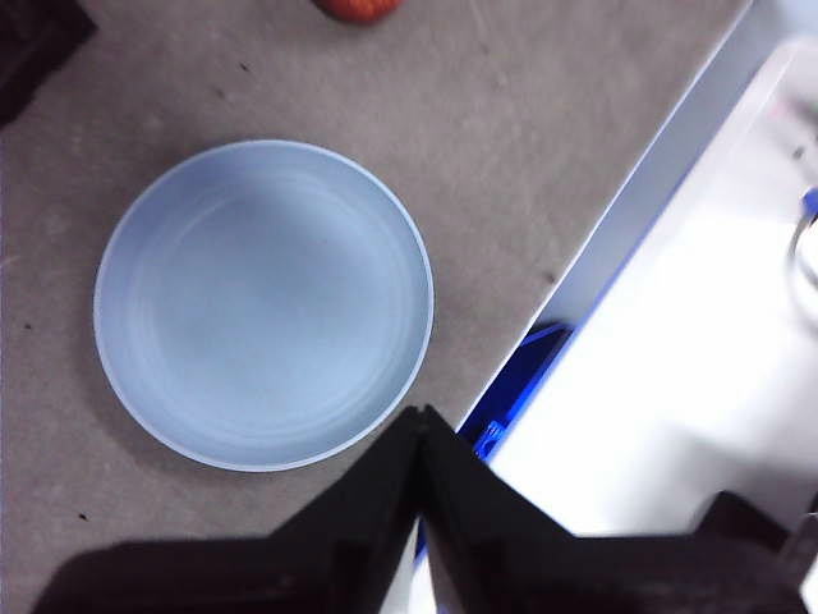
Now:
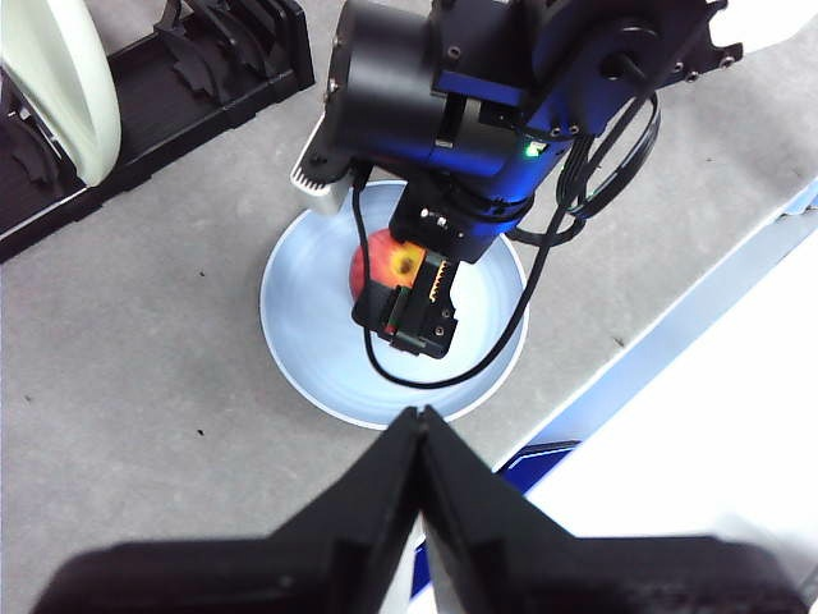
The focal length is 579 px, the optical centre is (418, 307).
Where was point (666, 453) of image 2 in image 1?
[624, 396]
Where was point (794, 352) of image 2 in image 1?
[755, 234]
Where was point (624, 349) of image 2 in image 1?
[555, 285]
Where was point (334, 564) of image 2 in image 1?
on the gripper
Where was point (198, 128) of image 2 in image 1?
out of view
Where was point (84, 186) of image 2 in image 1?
out of view
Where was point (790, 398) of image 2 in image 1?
[757, 293]
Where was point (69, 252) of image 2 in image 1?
out of view
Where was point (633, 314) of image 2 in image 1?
[559, 237]
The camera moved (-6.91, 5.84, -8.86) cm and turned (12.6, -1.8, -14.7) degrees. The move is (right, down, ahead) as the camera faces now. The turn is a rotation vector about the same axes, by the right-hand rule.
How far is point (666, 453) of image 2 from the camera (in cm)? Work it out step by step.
Match in image 1: (624, 396)
Lens distortion: small
Without the rotation = (624, 396) rotated by (-12.6, 1.8, 14.7) degrees = (611, 591)
Parallax in y = 591 - 453 = 138 px
Pixels from centre = 591 - 307 = 284 px
Depth = (focal length * move down - pixels from centre * move ahead) / parallax = (579 * 5.84 - 284 * (-8.86)) / 138 = (3381.36 - (-2516.24)) / 138 = 5897.6 / 138 = 42.7 cm
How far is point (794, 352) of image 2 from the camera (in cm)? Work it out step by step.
Match in image 1: (755, 234)
Lens distortion: small
Without the rotation = (755, 234) rotated by (-12.6, 1.8, 14.7) degrees = (776, 454)
Parallax in y = 454 - 352 = 102 px
Pixels from centre = 454 - 307 = 147 px
Depth = (focal length * move down - pixels from centre * move ahead) / parallax = (579 * 5.84 - 147 * (-8.86)) / 102 = (3381.36 - (-1302.42)) / 102 = 4683.78 / 102 = 45.9 cm
